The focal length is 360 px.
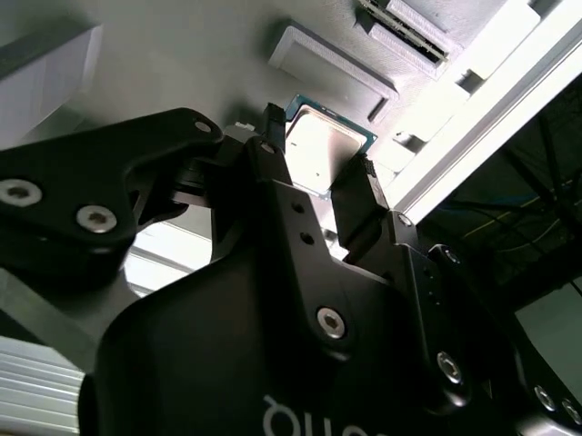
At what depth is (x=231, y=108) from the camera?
0.575ft

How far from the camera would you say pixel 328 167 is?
160mm

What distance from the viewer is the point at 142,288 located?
0.902 ft

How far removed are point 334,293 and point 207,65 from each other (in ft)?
0.426

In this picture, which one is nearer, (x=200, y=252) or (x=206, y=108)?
(x=206, y=108)

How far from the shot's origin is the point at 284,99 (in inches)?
6.79

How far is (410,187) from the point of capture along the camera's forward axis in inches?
8.55

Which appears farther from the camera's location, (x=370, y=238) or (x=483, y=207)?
(x=483, y=207)

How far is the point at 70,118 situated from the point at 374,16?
150 millimetres

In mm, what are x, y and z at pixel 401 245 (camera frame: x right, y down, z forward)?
(34, 9, 110)

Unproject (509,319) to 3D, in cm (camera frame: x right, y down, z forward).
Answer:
(6.5, 3.0, 10.5)

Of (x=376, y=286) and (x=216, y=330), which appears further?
(x=376, y=286)

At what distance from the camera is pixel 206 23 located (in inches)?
5.94

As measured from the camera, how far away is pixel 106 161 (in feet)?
0.259

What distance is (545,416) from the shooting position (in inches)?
3.14

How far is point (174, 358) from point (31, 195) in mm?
38

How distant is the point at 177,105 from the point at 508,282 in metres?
1.704

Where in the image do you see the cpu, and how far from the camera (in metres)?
[318, 150], 0.153 metres
